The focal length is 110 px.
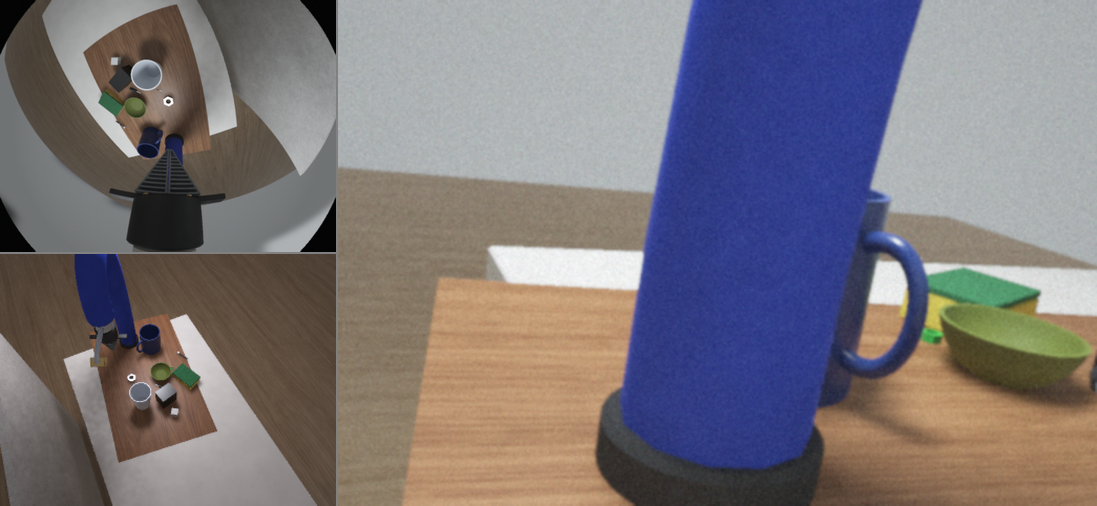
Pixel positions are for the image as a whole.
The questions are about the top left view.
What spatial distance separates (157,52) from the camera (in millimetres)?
316

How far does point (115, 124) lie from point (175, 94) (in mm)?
317

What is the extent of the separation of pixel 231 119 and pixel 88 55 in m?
0.67

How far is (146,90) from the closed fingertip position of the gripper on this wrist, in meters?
0.31

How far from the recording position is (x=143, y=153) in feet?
1.55

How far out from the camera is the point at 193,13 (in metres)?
0.22

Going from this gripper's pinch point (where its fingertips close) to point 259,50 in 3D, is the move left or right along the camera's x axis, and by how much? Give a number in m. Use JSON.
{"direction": "right", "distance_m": 0.313}

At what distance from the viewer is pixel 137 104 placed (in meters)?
0.43

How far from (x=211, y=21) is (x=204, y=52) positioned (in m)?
0.43

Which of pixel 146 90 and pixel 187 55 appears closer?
pixel 187 55

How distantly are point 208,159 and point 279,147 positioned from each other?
159.1 centimetres

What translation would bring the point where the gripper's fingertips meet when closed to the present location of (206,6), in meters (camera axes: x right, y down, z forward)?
(0.212, -0.699, 0.199)

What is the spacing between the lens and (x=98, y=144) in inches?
67.01

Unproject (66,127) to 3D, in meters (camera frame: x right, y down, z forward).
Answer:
(-1.935, 0.025, 1.547)

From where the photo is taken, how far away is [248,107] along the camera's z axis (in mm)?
1102

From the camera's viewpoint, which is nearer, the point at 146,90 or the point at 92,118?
the point at 146,90

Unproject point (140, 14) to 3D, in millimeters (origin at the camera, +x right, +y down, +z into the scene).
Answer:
(-91, -362, 232)

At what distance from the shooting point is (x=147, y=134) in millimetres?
452

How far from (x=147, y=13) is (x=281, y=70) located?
44.4 centimetres

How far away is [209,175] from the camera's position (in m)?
1.99

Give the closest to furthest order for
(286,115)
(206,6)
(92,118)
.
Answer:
(286,115), (206,6), (92,118)

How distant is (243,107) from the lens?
3.661 ft

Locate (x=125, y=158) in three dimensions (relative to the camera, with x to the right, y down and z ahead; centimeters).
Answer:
(-74.0, 56.5, 183.6)

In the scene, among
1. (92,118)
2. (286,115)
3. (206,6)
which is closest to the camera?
(286,115)

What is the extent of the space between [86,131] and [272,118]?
2151 millimetres

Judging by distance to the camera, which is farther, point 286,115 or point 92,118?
point 92,118
